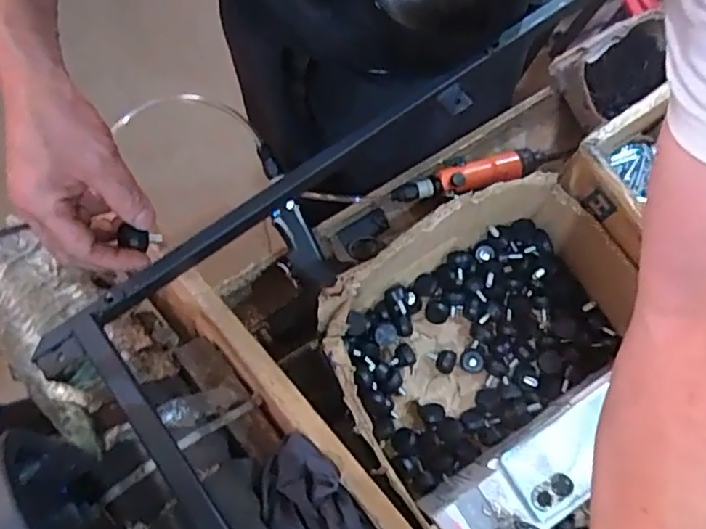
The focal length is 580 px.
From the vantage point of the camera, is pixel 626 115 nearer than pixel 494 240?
Yes

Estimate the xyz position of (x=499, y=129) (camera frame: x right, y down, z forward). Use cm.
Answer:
(21.2, -19.6, 83.7)

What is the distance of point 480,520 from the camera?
1.827 ft

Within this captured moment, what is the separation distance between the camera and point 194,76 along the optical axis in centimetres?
165.5

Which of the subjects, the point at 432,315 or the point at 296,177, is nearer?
the point at 296,177

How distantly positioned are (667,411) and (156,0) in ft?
5.33

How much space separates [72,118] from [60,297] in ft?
0.70

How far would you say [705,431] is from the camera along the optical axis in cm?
31.1

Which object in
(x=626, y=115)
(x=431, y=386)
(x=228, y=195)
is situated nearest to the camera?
(x=626, y=115)

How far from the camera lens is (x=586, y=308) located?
70.7 centimetres

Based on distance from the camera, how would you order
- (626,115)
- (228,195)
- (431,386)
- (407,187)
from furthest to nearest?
(228,195) → (407,187) → (431,386) → (626,115)

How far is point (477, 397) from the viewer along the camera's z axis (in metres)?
0.69

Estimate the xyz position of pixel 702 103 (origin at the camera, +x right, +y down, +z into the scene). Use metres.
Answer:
(0.160, -0.074, 0.266)

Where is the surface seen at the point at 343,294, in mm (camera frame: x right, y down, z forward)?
(-9, 30, 581)

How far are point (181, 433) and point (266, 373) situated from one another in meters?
0.09

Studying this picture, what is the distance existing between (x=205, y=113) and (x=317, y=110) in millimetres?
782

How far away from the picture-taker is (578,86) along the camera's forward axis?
770 millimetres

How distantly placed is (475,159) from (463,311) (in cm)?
23.2

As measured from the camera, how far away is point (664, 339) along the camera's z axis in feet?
1.06

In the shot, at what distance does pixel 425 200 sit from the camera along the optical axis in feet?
2.64

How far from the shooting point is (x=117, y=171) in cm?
41.1

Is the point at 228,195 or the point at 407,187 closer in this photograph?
the point at 407,187

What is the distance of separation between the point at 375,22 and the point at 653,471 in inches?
13.63
